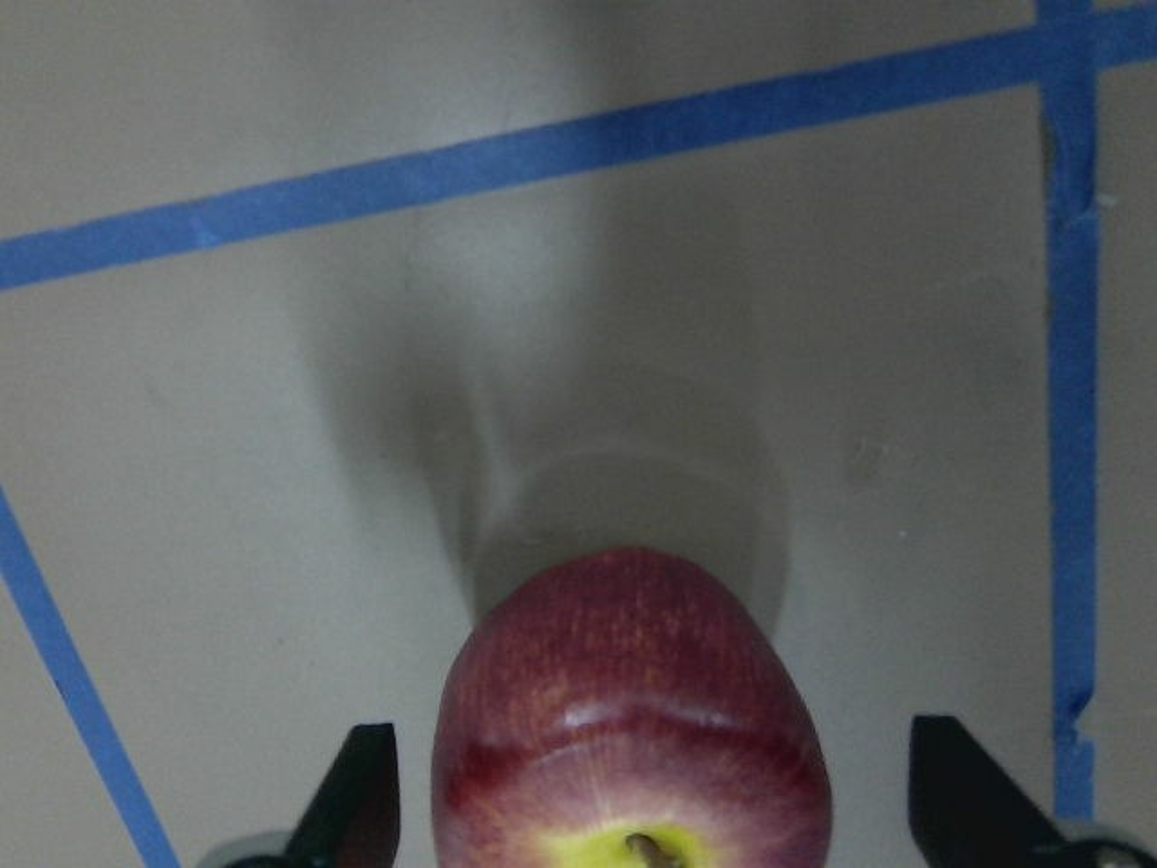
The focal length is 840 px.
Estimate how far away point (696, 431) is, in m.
0.179
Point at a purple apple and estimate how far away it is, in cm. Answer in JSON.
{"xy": [624, 724], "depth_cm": 14.5}
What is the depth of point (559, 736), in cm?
14.6
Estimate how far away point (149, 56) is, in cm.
15.5
